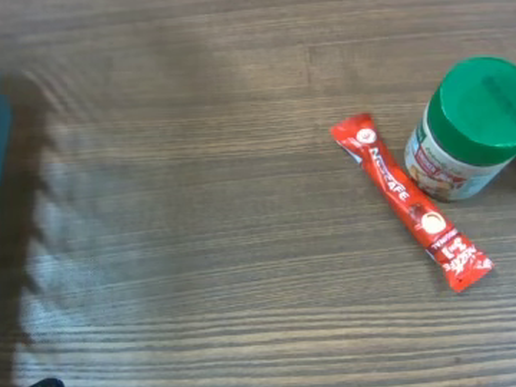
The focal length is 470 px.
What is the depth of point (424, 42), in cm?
39.8
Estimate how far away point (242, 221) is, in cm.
34.2
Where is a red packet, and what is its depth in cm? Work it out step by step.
Location: (463, 261)
Opposite edges: (347, 119), (475, 279)
Size in pixels = √((475 - 347)² + (279 - 119)²) = 205 px
Physical size ≈ 15.0 cm
Depth = focal length · physical size / size in pixels = 470 · 15.0 / 205 = 34.4 cm
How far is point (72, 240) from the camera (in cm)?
33.4
